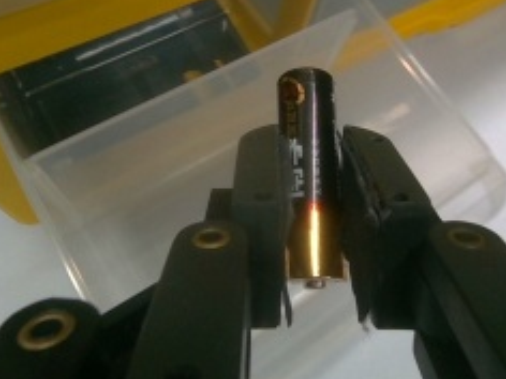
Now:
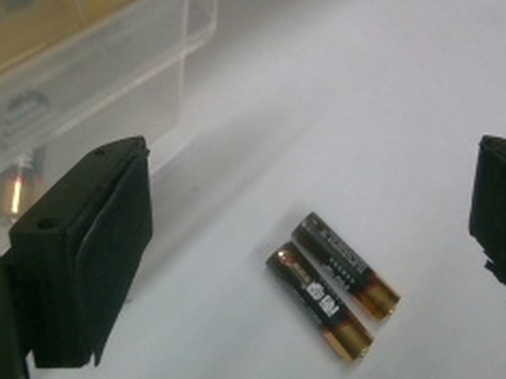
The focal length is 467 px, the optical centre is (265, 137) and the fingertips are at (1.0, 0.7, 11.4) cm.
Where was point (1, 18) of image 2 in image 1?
[230, 90]
